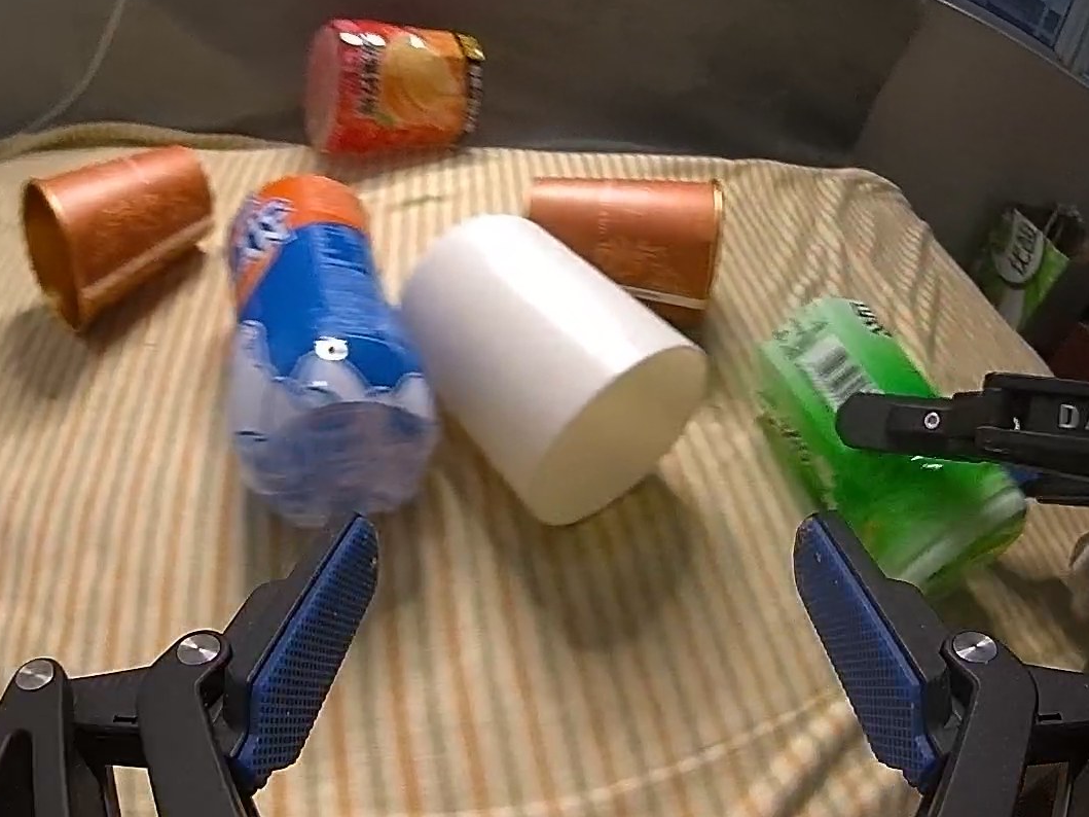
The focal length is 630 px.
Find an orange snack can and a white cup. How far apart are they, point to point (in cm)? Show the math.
Orange snack can: at (384, 84), depth ≈ 32.3 cm
White cup: at (573, 386), depth ≈ 17.1 cm
Offset in the image plane ≈ 19.4 cm
Depth offset = 32.3 − 17.1 = 15.2 cm
Total distance = √(offset in the image plane² + depth offset²) = √(19.4² + 15.2²) = 24.6 cm
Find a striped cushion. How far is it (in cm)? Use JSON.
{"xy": [601, 720], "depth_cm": 16.3}
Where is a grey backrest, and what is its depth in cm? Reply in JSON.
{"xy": [629, 10], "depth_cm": 41.2}
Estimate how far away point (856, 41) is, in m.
0.464
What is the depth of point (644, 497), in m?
0.227
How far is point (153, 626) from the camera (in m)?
0.147
